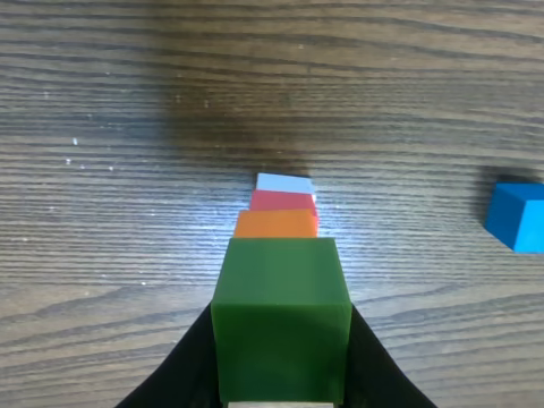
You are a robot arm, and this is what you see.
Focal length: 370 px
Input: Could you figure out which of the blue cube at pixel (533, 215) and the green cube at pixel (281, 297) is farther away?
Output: Probably the blue cube.
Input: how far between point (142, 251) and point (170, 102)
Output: 7.9cm or so.
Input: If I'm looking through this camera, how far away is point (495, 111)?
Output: About 17.3cm from the camera.
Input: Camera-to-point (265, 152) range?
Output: It's about 18.0cm away.
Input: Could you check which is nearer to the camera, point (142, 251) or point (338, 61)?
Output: I'd say point (338, 61).
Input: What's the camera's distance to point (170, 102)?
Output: I'd estimate 17.2cm.
